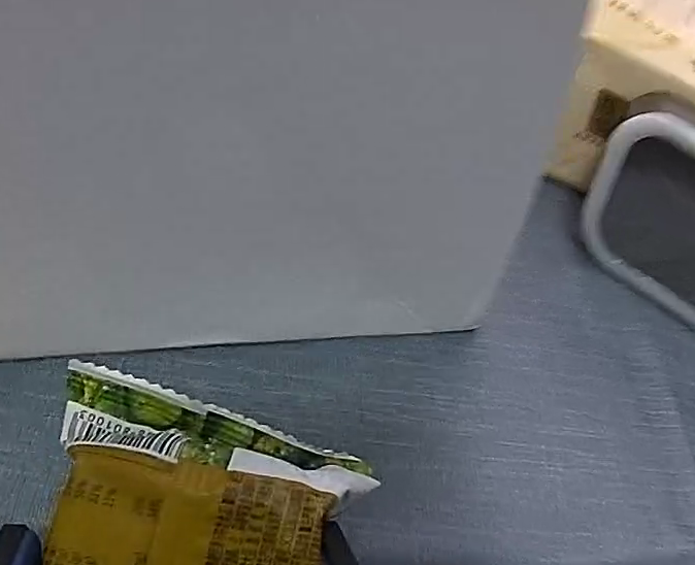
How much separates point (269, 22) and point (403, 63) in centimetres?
3.0

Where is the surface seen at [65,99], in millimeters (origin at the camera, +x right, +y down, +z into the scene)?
(-53, -38, 114)

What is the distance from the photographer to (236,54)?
11.9cm

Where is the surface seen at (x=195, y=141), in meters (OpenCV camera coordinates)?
(-0.031, -0.030, 0.129)

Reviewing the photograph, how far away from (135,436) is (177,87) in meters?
0.071

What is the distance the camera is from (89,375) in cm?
12.1

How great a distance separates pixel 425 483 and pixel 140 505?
0.080 m

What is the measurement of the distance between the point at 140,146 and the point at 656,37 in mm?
243

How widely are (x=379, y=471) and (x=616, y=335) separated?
113 mm

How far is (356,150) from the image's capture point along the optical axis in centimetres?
14.3

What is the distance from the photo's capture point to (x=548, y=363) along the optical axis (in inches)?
7.84

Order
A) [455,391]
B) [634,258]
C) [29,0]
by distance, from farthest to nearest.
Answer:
[634,258] → [455,391] → [29,0]

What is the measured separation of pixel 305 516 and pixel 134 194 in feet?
0.255

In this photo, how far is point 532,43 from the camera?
13.5cm

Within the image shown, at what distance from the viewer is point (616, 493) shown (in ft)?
0.546

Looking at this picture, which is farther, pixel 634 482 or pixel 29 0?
pixel 634 482

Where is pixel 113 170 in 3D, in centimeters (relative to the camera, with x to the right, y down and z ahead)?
(-4.9, -2.5, 12.8)

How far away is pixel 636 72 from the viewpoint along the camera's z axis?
0.796ft

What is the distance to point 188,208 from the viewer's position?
5.54 inches

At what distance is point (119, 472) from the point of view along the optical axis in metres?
0.105

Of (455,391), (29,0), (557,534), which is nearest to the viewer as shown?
(29,0)

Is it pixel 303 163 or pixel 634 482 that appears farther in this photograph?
pixel 634 482

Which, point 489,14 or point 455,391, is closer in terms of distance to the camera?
point 489,14
